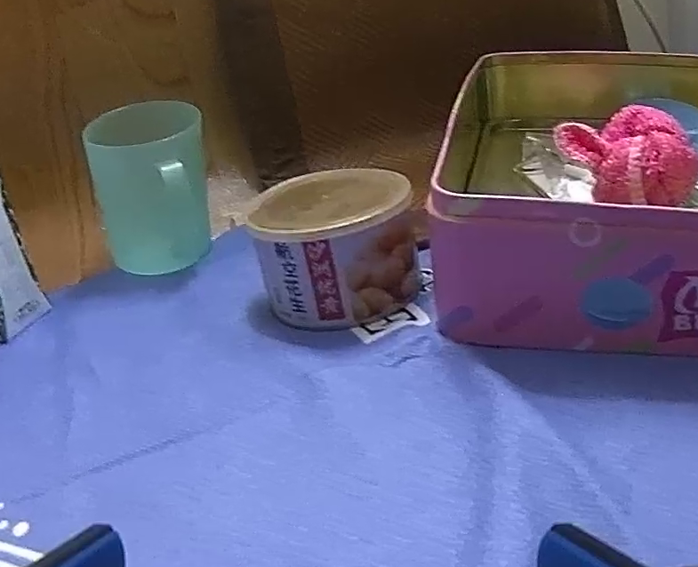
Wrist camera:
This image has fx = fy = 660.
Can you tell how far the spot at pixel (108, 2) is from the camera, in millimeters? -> 429 mm
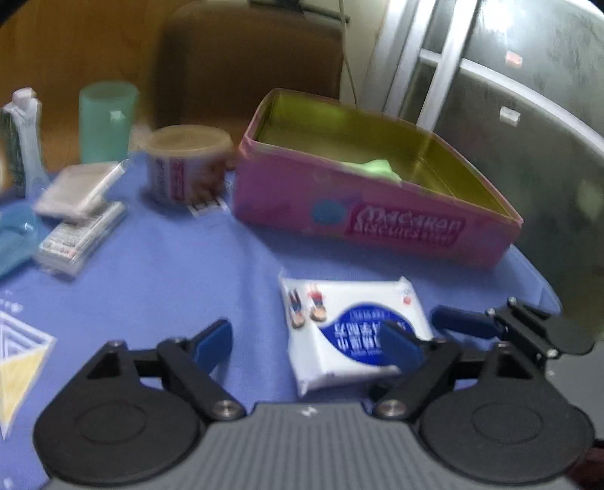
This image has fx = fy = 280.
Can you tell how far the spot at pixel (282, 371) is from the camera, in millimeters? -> 142 mm
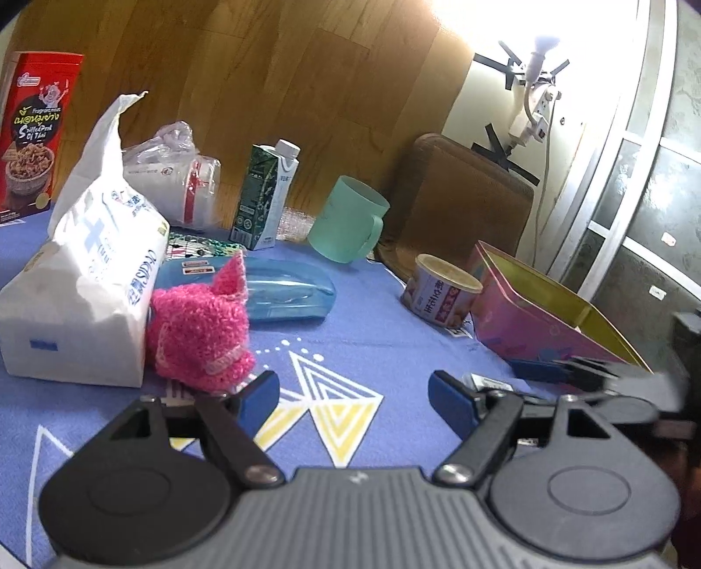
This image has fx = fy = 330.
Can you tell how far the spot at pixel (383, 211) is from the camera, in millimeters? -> 396 mm
